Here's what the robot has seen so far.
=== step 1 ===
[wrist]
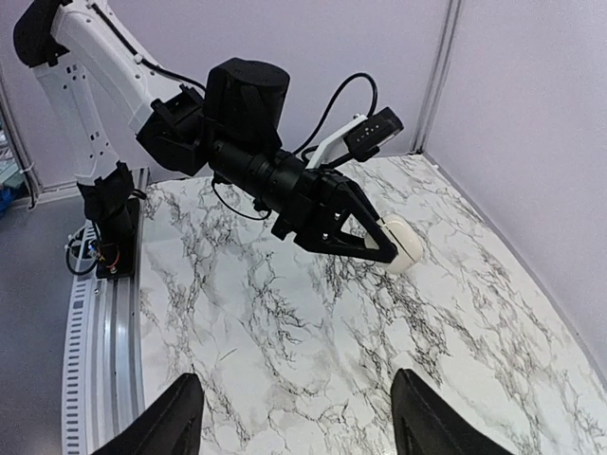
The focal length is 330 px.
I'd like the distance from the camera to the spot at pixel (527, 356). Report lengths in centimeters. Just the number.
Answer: 40.9
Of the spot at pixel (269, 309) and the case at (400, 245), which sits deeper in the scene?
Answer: spot at pixel (269, 309)
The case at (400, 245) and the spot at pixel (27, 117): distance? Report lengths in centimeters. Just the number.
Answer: 74.3
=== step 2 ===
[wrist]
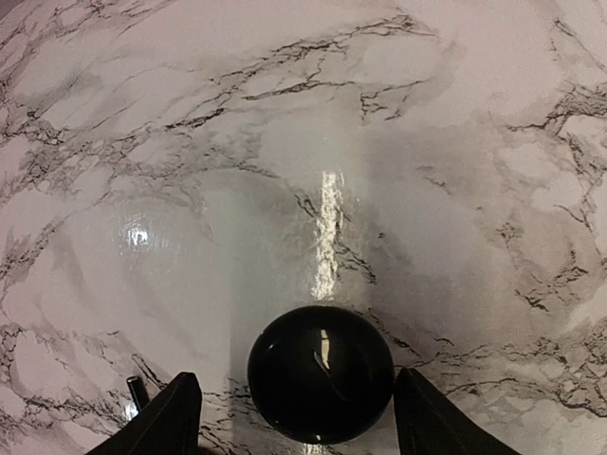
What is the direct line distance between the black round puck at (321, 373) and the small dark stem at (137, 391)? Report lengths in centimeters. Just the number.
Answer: 9.1
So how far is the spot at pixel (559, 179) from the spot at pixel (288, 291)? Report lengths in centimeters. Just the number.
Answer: 11.7
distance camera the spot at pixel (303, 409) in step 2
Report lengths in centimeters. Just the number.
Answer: 8.8
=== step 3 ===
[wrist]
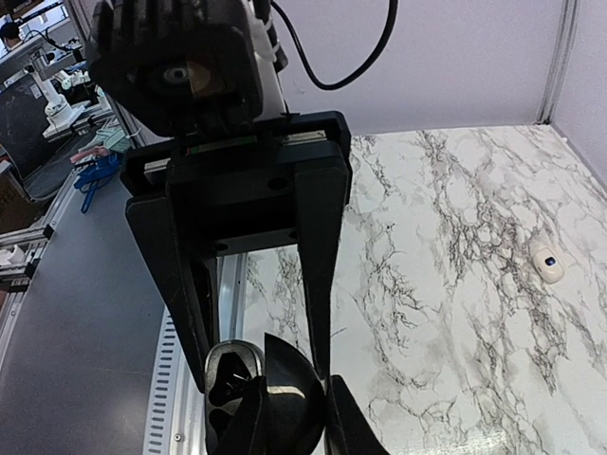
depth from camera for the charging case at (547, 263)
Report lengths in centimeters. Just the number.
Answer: 36.9
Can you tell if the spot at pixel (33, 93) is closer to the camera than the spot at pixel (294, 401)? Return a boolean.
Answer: False
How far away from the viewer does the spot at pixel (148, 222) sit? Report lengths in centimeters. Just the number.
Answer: 11.4
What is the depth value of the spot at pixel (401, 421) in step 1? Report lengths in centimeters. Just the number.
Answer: 8.5
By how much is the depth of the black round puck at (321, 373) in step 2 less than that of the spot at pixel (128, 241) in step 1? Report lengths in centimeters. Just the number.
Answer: 43.3
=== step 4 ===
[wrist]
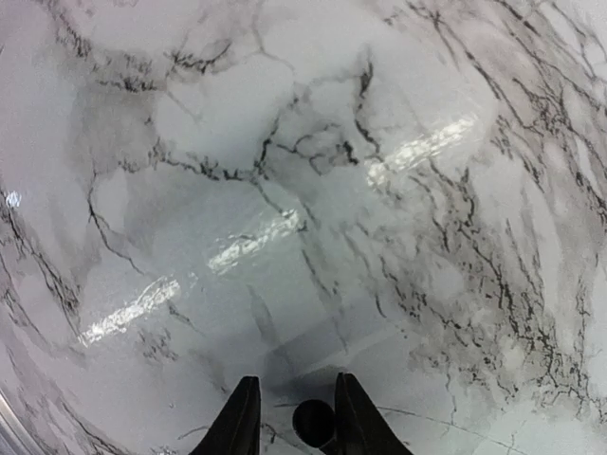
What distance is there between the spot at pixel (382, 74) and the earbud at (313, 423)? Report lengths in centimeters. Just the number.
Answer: 10.7
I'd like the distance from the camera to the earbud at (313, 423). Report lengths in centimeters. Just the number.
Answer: 9.2
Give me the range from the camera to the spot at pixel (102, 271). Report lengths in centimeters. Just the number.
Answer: 10.0
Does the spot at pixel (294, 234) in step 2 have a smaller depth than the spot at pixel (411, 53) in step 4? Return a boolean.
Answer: False
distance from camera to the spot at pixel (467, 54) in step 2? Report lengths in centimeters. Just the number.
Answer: 11.5
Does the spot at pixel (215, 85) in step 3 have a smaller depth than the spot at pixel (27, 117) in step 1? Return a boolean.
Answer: True
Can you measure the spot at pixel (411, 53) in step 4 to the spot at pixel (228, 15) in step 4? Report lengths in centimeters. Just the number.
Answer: 5.5
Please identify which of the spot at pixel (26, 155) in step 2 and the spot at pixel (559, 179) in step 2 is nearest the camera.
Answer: spot at pixel (559, 179) in step 2
